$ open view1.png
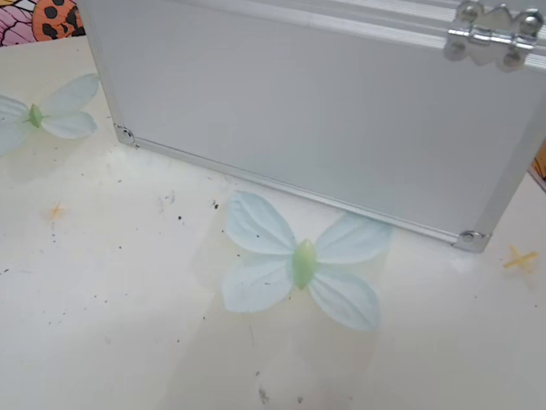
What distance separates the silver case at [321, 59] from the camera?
Relative to the camera, the silver case at [321, 59] sits at a depth of 0.216 m.

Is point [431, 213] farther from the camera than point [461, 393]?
Yes

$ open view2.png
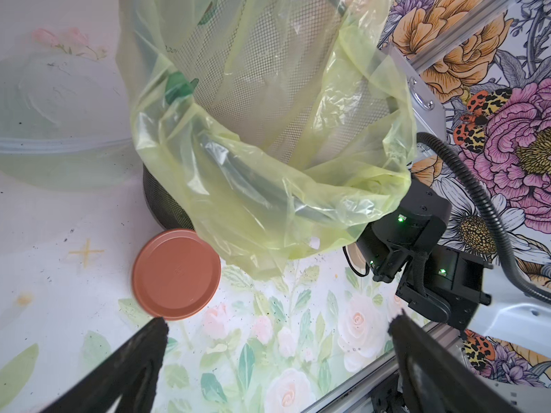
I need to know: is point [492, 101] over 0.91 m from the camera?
No

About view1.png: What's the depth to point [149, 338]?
From where the picture was taken, point [149, 338] is about 0.226 m away.

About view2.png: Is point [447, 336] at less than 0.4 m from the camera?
No

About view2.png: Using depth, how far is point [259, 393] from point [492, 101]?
The segment joining point [259, 393] and point [492, 101] has a length of 0.824 m.

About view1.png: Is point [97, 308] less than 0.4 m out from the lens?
Yes

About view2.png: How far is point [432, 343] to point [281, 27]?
As the crow flies, point [432, 343] to point [281, 27] is 0.286 m.

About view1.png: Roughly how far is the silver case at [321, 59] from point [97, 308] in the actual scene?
The silver case at [321, 59] and point [97, 308] sit about 0.170 m from each other.

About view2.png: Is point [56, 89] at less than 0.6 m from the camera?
Yes

